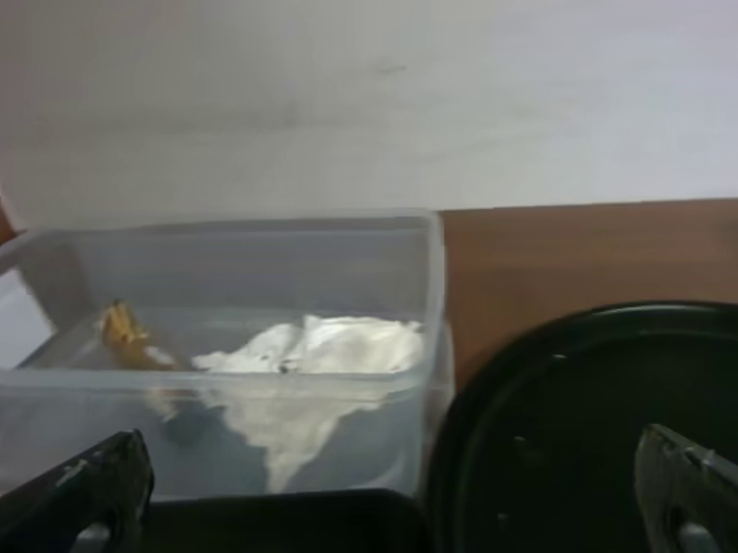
<question>What is the Euclidean distance between the surface at x=59, y=228 and the surface at x=360, y=420, in centimetres? No need to be exact. Tell me briefly.</question>
<answer>About 33 cm.</answer>
<question>Can you tell how far the surface at x=360, y=420 is from the camera, in centimetres? No need to be exact. Tell me briefly.</question>
<answer>25 cm from the camera.</answer>
<question>Need depth of the surface at x=59, y=228 from the camera. Answer in centimetres. No need to be exact. Tell me briefly.</question>
<answer>42 cm.</answer>
